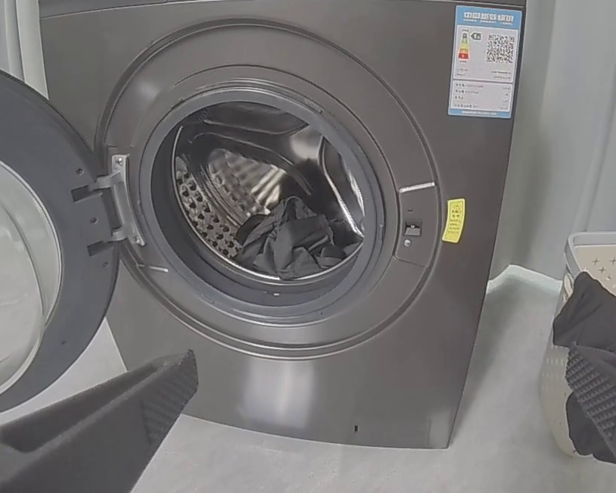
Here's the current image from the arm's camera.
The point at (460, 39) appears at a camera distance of 320 millimeters.
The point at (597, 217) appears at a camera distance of 948 millimeters.
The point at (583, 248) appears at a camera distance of 619 millimeters.
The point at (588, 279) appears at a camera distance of 502 millimeters.
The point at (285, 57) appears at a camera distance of 380 millimeters.
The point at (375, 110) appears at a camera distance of 388 millimeters.
